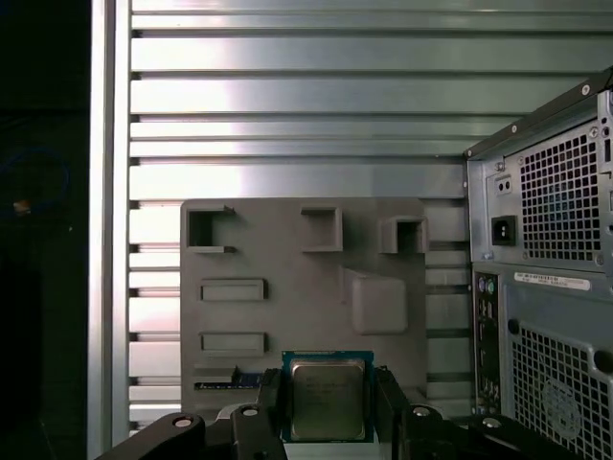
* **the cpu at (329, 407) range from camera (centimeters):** 14.8
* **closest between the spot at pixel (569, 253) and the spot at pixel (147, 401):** spot at pixel (569, 253)
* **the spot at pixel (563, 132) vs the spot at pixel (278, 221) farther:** spot at pixel (278, 221)
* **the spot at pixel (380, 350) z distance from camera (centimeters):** 33.6
